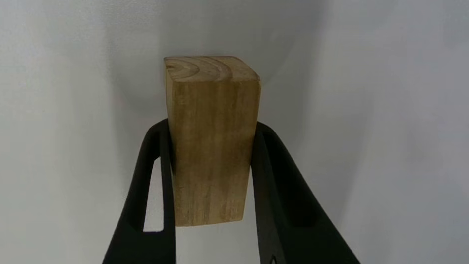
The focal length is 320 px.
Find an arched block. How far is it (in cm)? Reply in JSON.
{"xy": [211, 140], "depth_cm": 10.4}
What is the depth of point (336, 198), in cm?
16.2
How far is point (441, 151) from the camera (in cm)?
15.1
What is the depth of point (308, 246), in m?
0.072
